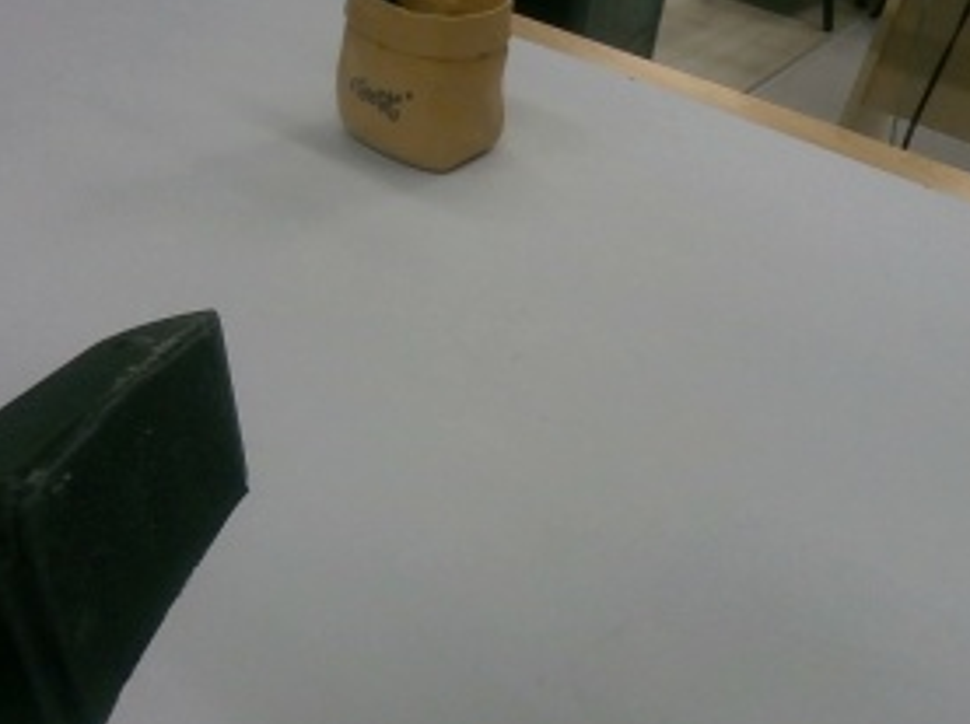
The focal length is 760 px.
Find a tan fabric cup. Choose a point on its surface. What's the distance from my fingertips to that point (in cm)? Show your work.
Where the fingertips would meet: pixel (622, 400), depth ≈ 11.2 cm
Tan fabric cup: pixel (421, 61), depth ≈ 34.2 cm
Forward = object depth − fingertip depth = 34.2 − 11.2 = 23.0 cm
Right of the fingertips ≈ -7.2 cm
Down from the fingertips ≈ -14.0 cm
Straight-line distance = √(forward² + right² + down²) = √(23.0² + (-7.2)² + (-14.0)²) = 27.9 cm
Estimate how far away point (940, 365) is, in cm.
31.1
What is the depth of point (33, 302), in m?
0.271
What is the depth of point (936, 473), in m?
0.263
